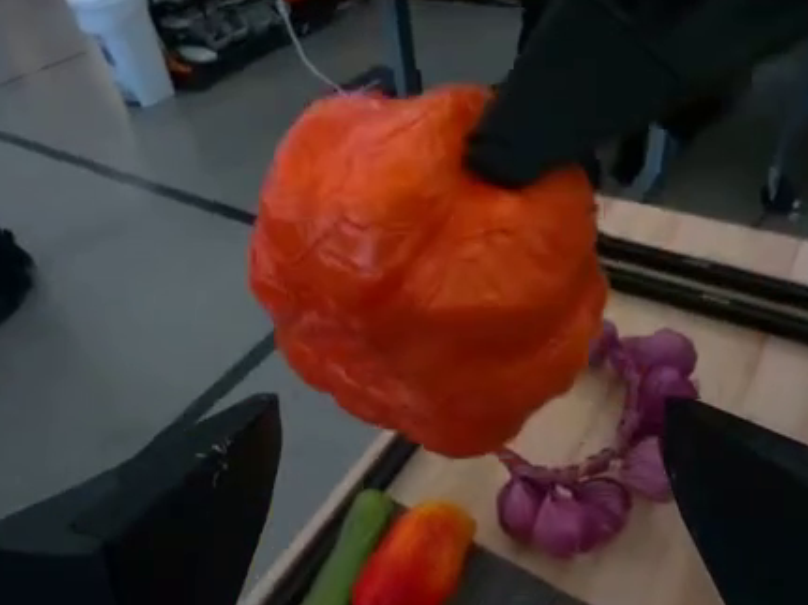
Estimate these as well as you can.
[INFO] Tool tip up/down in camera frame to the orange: up
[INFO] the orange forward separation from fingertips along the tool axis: 6 mm
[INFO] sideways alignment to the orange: left: 11 mm
